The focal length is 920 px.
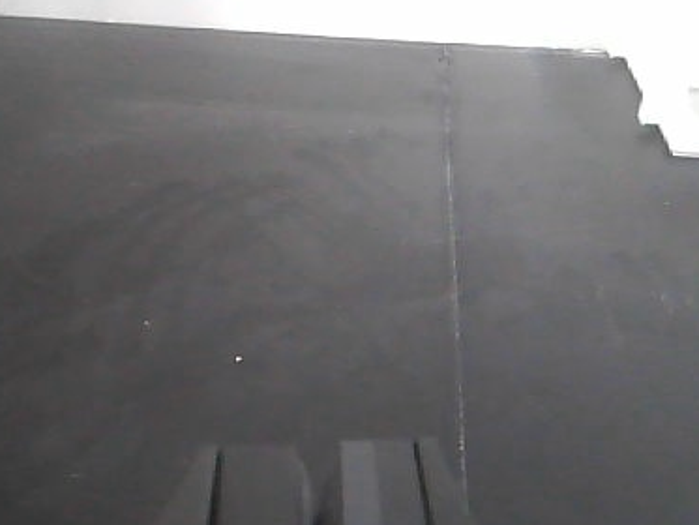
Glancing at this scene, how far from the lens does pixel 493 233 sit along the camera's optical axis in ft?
1.625

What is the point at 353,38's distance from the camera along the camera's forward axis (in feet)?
2.513

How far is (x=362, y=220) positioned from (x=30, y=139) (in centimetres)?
22.6

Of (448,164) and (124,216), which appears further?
(448,164)

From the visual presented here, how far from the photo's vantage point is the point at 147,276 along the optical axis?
44.2 cm

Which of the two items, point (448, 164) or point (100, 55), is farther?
point (100, 55)

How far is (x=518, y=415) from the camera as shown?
1.207 ft

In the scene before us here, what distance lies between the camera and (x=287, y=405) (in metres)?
0.366

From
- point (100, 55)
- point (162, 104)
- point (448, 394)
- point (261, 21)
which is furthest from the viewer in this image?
point (261, 21)

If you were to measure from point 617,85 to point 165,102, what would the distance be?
0.327 metres

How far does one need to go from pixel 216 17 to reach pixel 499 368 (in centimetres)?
48.8

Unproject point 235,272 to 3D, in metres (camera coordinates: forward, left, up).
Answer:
(0.450, 0.056, -0.005)

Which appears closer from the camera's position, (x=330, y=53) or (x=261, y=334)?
(x=261, y=334)

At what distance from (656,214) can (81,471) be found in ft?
1.126

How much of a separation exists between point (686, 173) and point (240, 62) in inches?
13.12

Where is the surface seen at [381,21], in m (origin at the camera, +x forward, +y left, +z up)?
(0.765, -0.026, 0.198)

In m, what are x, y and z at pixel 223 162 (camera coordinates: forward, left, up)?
(0.559, 0.076, 0.061)

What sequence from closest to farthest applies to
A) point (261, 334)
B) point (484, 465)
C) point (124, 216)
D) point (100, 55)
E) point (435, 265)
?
point (484, 465)
point (261, 334)
point (435, 265)
point (124, 216)
point (100, 55)

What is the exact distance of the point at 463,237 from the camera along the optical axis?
490 millimetres

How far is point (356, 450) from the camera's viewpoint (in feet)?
0.344

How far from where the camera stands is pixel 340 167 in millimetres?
558

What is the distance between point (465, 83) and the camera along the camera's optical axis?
68.3 centimetres
